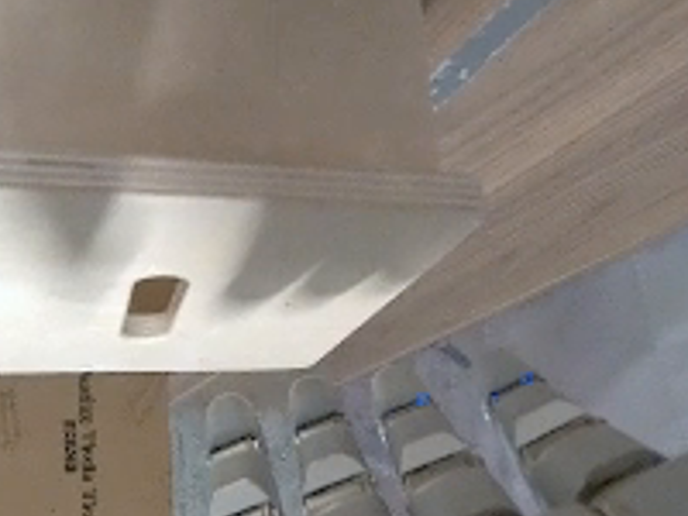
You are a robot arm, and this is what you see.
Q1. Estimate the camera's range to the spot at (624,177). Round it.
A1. approximately 47 centimetres

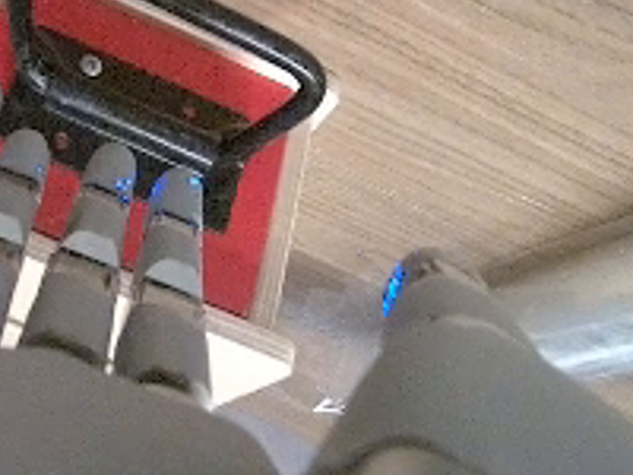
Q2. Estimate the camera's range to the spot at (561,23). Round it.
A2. approximately 25 centimetres

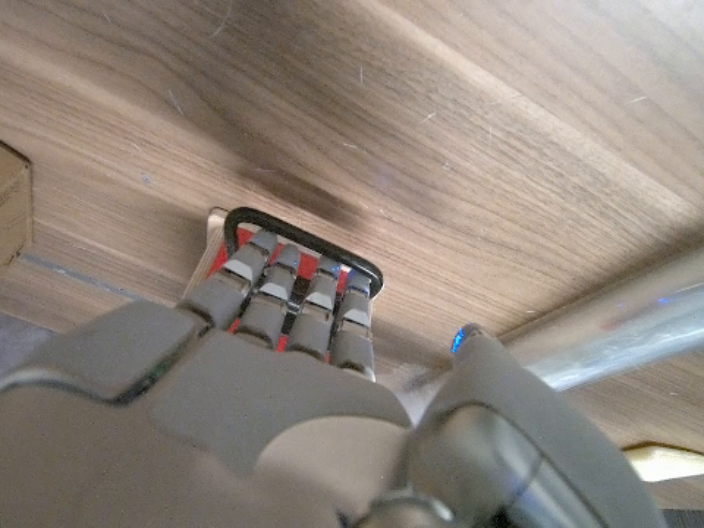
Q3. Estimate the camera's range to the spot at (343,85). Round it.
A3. approximately 17 centimetres

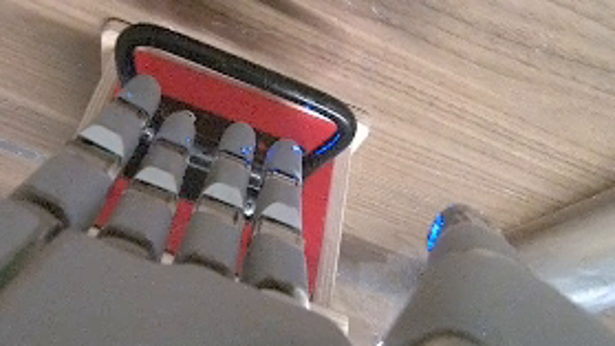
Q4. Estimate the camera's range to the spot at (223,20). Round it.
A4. approximately 23 centimetres

